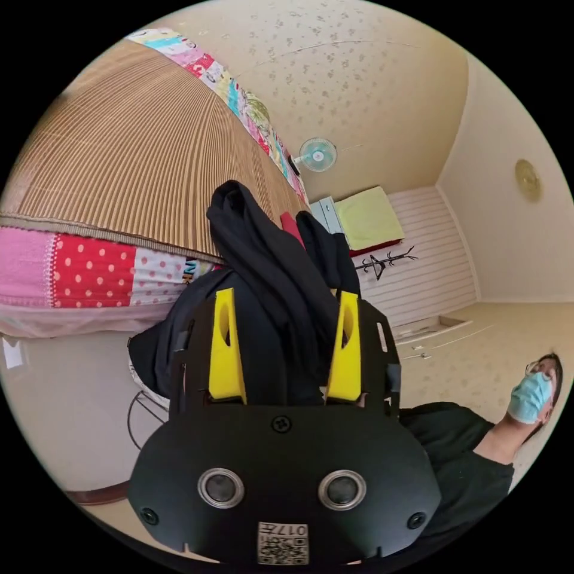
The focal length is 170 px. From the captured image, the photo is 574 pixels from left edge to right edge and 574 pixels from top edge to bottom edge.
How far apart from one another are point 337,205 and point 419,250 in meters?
1.753

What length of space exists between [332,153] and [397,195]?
78.57 inches

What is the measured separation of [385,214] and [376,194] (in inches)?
16.85

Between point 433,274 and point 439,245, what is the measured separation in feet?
1.946

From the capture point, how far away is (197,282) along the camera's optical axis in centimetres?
34.2

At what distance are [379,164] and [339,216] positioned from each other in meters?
1.151

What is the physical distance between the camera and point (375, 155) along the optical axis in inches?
69.62

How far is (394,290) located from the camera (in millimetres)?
2771

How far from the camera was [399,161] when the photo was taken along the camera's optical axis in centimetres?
184.1

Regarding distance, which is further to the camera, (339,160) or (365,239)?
(365,239)

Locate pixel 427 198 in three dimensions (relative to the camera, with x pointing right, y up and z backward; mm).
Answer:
(2734, 1904, -2389)

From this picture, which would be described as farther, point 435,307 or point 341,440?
point 435,307

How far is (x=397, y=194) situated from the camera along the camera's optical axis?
261.8 centimetres

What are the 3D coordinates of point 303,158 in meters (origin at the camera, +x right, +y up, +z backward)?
(0.149, 1.613, -1.624)

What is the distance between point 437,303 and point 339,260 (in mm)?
2791

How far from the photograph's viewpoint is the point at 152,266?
0.247 meters

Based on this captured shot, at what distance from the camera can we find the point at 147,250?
23.4 centimetres

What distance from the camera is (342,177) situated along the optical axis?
2226 millimetres

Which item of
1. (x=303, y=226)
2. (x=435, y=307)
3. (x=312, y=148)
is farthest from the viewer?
(x=435, y=307)

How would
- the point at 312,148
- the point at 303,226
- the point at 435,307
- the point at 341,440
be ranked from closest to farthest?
the point at 341,440
the point at 303,226
the point at 312,148
the point at 435,307

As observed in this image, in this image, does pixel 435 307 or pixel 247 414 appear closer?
pixel 247 414

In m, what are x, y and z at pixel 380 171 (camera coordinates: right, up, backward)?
(1.467, 2.002, -2.093)

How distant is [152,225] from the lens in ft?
0.775
